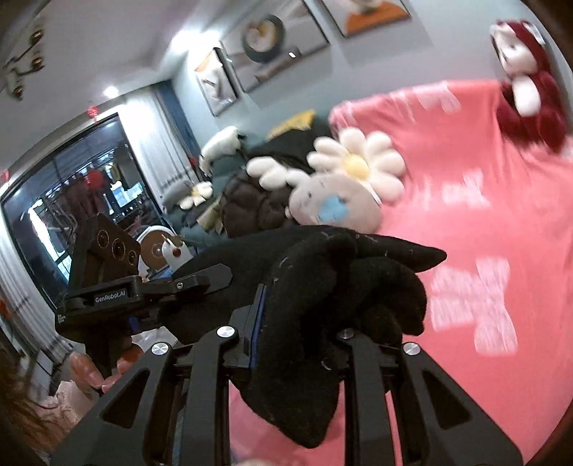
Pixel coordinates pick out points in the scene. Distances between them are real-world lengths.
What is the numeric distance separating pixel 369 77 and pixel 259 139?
3.867 feet

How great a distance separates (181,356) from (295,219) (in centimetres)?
89.2

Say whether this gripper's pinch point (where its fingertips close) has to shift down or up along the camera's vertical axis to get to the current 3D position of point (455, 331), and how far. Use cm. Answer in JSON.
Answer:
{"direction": "down", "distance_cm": 15.7}

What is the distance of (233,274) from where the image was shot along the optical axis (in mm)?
157

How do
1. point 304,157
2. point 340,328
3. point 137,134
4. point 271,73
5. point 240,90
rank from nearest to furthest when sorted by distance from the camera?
point 340,328 → point 304,157 → point 271,73 → point 240,90 → point 137,134

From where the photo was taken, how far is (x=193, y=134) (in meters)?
2.640

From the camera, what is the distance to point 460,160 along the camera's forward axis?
0.755 m

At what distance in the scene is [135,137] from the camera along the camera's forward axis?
7.211 ft

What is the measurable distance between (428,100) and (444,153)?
0.300 m

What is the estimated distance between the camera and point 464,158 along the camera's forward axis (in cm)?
73.7

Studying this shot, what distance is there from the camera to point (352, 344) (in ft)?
0.250

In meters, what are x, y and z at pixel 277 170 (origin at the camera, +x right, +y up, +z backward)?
(-0.047, 0.325, -1.135)

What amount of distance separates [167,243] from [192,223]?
40.6cm

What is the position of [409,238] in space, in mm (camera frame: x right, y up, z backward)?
(401, -19, -637)

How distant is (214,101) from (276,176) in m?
1.637

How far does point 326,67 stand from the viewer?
3.852 feet

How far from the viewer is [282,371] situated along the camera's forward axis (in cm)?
7.3

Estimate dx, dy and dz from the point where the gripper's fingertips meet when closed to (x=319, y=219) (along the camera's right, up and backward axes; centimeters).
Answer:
(12.6, 8.7, -70.8)

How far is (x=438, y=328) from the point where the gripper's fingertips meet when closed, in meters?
0.396

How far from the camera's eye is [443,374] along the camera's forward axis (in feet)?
0.167

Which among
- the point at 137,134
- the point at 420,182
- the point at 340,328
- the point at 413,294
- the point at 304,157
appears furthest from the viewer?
the point at 137,134

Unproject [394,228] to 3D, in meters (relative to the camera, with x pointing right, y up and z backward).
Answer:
(0.393, 0.013, -0.733)

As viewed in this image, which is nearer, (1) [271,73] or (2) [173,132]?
(1) [271,73]

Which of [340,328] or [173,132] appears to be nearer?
[340,328]

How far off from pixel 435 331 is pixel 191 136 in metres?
3.185

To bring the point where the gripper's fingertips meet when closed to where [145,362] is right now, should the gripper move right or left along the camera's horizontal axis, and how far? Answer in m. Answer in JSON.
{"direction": "left", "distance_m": 0.053}
